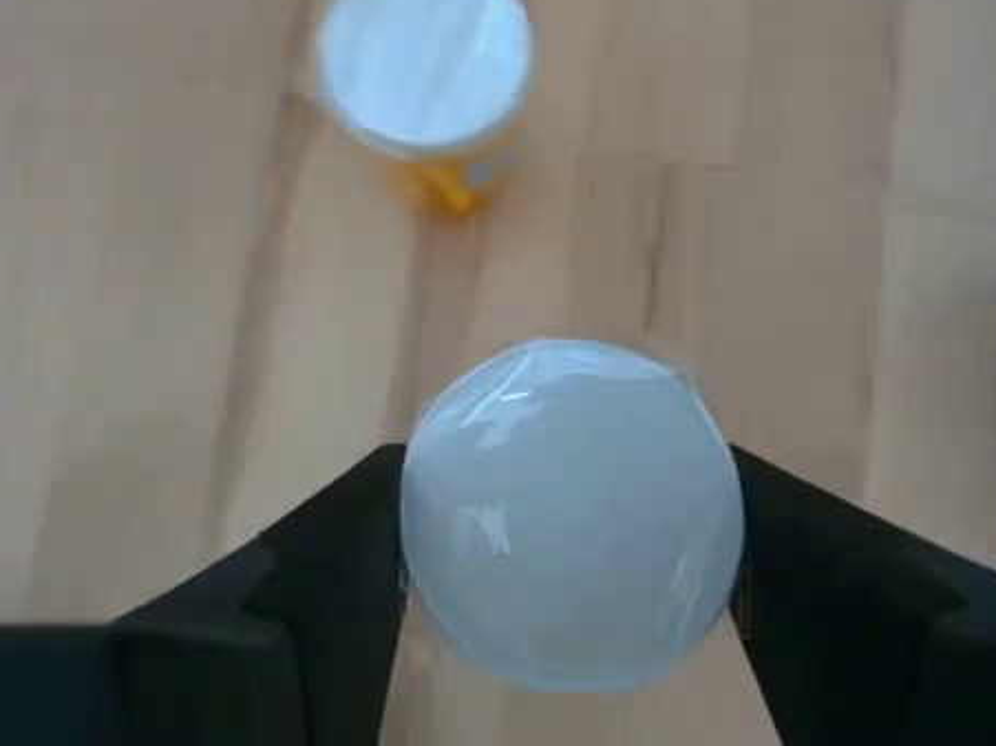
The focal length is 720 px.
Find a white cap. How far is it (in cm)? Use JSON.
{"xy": [427, 27], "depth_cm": 14.6}
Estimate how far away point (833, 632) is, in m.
0.07
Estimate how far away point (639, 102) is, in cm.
21.3
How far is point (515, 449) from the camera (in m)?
0.09
